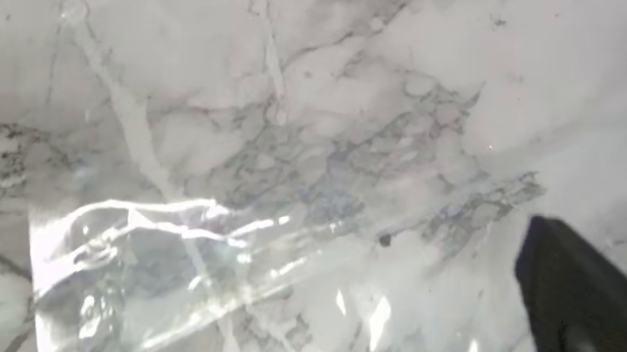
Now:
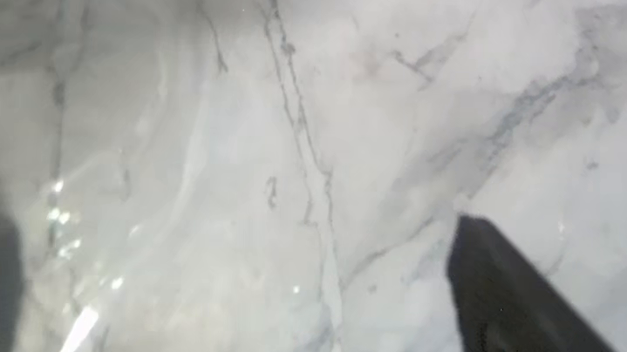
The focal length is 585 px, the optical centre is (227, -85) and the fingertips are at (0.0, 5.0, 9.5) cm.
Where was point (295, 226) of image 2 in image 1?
[242, 11]
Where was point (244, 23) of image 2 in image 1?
out of view
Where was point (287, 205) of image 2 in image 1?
out of view
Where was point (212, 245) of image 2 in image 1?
[181, 10]
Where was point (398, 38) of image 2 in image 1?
out of view
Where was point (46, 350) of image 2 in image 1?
[72, 53]
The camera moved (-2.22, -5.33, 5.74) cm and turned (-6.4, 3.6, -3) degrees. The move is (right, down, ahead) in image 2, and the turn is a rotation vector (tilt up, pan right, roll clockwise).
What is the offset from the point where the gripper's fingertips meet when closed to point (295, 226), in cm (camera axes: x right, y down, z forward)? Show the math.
Match in image 1: (242, 11)
Lens distortion: small
Corrected for the turn = (242, 11) rotated by (6.4, -3.6, 3) degrees = (202, -55)
Disparity in y = -55 − 226 = -281 px
Pixels from centre = -55 − (-85) = 30 px
Depth = (focal length × move down − pixels from centre × move ahead) / disparity = (585 × (-5.33) − 30 × 5.74) / (-281) = (-3118.05 − 172.2) / (-281) = -3290.25 / (-281) = 11.7 cm
Right of the camera ≈ 1.3 cm
Down from the camera ≈ 5.8 cm
From the fingertips = (right, down, depth) − fingertips = (1.3, 5.8, 11.7) − (0.0, 5.0, 9.5) = (1.3, 0.8, 2.2) cm
Would closing now pinch that exact spot? no
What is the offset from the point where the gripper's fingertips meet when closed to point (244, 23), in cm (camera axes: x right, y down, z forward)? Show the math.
Match in image 1: out of view, so can't triangulate
Depth ≈ 11.1 cm
Right of the camera ≈ 0.3 cm
Down from the camera ≈ 1.9 cm
From the fingertips = (right, down, depth) − fingertips = (0.3, 1.9, 11.1) − (0.0, 5.0, 9.5) = (0.3, -3.1, 1.6) cm
Would closing now pinch that exact spot? no
